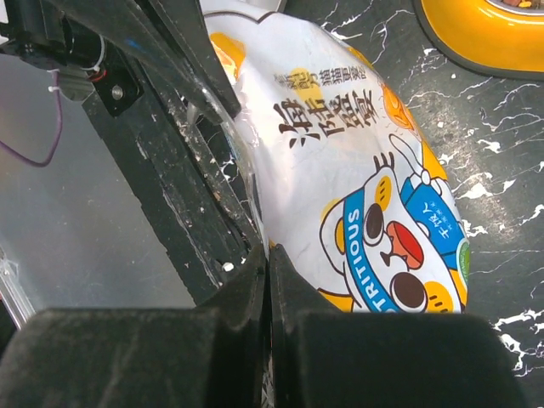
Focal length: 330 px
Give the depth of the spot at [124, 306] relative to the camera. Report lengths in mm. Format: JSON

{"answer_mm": 576}

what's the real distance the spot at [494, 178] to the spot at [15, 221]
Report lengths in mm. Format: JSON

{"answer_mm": 793}

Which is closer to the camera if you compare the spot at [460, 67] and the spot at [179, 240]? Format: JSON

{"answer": "spot at [460, 67]"}

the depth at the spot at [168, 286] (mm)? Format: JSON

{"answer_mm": 530}

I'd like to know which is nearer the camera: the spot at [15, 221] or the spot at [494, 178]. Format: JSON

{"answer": "spot at [494, 178]"}

